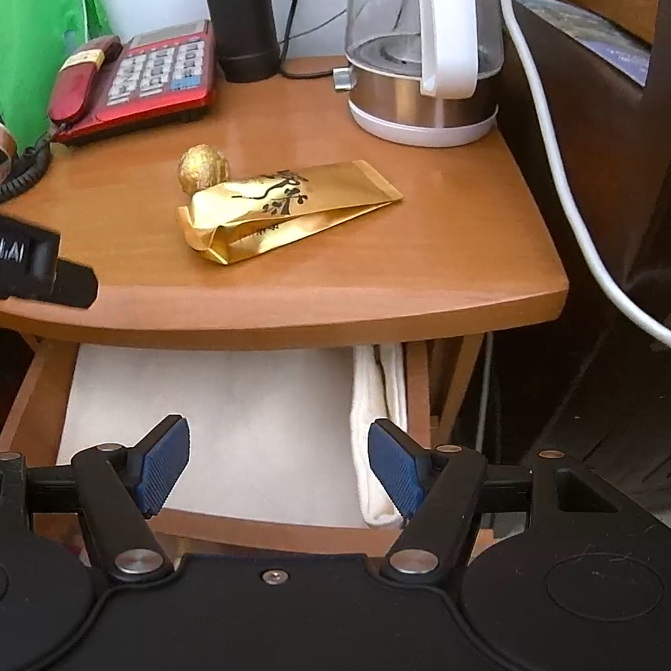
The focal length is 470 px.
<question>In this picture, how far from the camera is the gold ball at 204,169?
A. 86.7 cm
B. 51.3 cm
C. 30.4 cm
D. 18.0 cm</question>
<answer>C. 30.4 cm</answer>
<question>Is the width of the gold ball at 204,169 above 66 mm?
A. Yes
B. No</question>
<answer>B. No</answer>
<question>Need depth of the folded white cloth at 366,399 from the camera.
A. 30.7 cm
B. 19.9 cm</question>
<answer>A. 30.7 cm</answer>
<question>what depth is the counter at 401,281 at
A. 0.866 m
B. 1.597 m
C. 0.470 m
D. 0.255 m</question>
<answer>D. 0.255 m</answer>
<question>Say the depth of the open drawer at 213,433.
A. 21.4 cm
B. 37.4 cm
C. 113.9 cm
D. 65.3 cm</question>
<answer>B. 37.4 cm</answer>
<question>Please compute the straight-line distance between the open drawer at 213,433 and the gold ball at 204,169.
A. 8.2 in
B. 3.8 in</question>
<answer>A. 8.2 in</answer>
